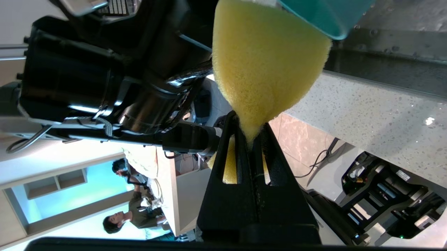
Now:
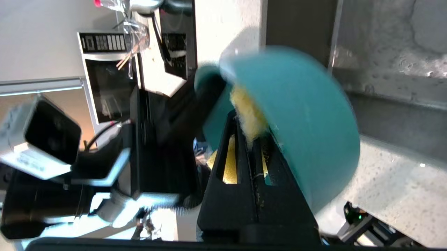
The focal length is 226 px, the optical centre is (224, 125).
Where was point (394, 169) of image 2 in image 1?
[412, 111]
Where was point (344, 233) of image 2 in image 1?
[340, 201]
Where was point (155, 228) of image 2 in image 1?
[155, 198]
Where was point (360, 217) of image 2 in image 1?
[356, 188]
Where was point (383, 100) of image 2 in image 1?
[397, 59]
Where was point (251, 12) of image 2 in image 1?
out of view
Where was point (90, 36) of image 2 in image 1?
out of view
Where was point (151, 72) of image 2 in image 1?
hidden
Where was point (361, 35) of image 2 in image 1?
out of view
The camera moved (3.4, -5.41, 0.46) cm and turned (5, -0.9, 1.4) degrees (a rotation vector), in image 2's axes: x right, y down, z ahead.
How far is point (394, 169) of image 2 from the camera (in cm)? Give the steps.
Same point in image 1: (412, 111)
Lens distortion: small
Corrected for the turn = (412, 111) rotated by (-5, 0.9, -1.4) degrees = (417, 126)
Shift in y = 126 − 169 = -43 px
Pixels from centre = 126 − 125 = 1 px
Depth = (focal length × move down − pixels from centre × move ahead) / shift = (226 × (-5.41) − 1 × 0.46) / (-43) = (-1222.66 − 0.46) / (-43) = -1223.12 / (-43) = 28.4 cm
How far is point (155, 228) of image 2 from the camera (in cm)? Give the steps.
Same point in image 1: (155, 198)
Lens distortion: small
Corrected for the turn = (155, 198) rotated by (-5, 0.9, -1.4) degrees = (159, 222)
Shift in y = 222 − 228 = -6 px, too small to triangulate
Estimated depth ≈ 195.9 cm
